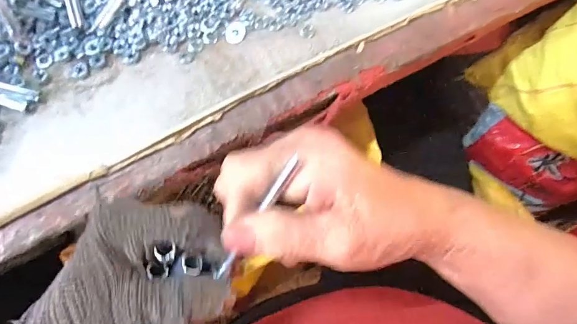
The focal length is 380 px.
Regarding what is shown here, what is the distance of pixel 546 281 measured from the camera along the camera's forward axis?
238 mm

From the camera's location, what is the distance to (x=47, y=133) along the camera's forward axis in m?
0.328

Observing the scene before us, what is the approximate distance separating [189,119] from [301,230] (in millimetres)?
191

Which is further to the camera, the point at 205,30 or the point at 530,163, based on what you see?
the point at 530,163

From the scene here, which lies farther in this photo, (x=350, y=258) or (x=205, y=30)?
(x=205, y=30)

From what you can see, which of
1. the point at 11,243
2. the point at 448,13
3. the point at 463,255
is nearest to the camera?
the point at 463,255

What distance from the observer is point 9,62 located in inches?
13.16

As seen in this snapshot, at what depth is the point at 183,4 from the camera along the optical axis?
352mm

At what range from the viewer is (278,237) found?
18.5 cm

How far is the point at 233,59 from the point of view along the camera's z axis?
34.8 cm

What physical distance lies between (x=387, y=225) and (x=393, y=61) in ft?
0.700

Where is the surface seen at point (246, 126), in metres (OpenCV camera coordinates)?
(-0.038, -0.032, 0.339)

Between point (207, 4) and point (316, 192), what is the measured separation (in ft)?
0.834

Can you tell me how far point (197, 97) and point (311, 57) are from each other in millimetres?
110

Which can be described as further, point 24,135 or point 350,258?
point 24,135

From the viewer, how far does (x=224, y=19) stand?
355 millimetres

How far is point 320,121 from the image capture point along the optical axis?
1.197 ft

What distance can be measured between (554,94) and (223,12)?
366mm

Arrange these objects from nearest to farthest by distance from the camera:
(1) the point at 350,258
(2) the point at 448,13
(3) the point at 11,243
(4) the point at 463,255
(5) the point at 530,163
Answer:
(1) the point at 350,258, (4) the point at 463,255, (3) the point at 11,243, (2) the point at 448,13, (5) the point at 530,163

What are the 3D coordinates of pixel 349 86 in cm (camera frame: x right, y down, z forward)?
(5.6, -7.0, 35.4)

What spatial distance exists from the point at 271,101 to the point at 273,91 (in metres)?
0.010

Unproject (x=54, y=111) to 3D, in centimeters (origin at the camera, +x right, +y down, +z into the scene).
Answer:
(-21.1, -4.6, 33.3)

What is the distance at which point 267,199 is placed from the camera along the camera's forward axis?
0.625 feet
